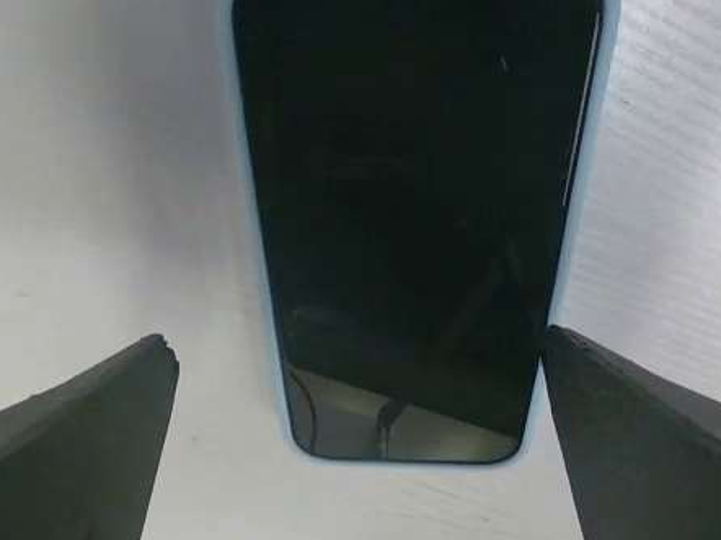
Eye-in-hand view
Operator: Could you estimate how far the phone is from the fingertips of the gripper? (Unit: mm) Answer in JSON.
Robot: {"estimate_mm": 36}
